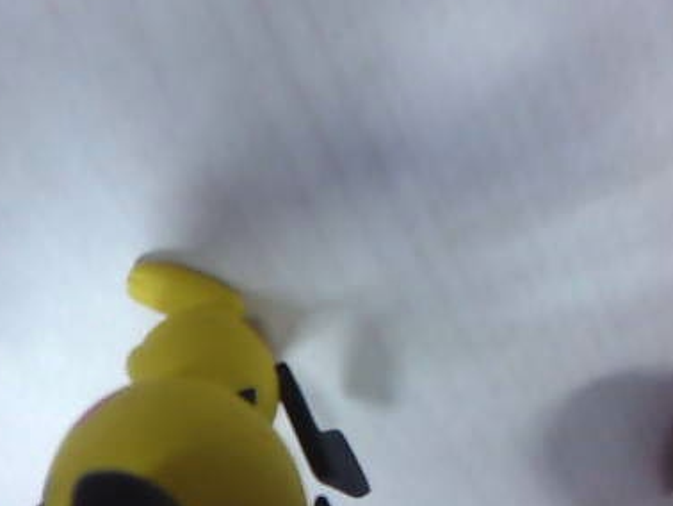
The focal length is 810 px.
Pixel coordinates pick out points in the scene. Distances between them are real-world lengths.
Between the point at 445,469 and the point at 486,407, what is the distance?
1.4 centimetres

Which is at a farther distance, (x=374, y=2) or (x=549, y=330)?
(x=549, y=330)

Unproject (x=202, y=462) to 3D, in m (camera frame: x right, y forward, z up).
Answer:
(-0.013, 0.080, -0.020)

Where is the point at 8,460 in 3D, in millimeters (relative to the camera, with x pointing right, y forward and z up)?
(-55, 136, -35)

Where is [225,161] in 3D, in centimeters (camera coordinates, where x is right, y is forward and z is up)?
(-1.5, 10.7, 1.2)

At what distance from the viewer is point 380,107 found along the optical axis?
0.103 m

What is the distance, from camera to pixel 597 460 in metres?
0.131

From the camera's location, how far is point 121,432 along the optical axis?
82 millimetres

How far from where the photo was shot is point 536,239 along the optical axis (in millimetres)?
112

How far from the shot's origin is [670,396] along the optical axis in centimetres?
12.5

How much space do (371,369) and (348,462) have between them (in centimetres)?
1.4

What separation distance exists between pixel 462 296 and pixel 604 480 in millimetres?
41

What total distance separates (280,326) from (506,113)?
45mm

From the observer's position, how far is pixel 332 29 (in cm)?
9.8

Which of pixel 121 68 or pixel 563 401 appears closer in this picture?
pixel 121 68

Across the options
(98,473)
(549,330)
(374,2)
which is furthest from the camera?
(549,330)

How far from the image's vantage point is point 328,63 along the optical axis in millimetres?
100

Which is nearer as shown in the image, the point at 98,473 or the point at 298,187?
the point at 98,473

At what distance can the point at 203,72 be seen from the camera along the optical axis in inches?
3.98

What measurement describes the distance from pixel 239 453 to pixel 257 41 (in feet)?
0.162

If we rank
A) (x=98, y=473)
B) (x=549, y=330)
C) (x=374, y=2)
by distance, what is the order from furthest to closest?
1. (x=549, y=330)
2. (x=374, y=2)
3. (x=98, y=473)

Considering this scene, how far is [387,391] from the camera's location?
0.126 m
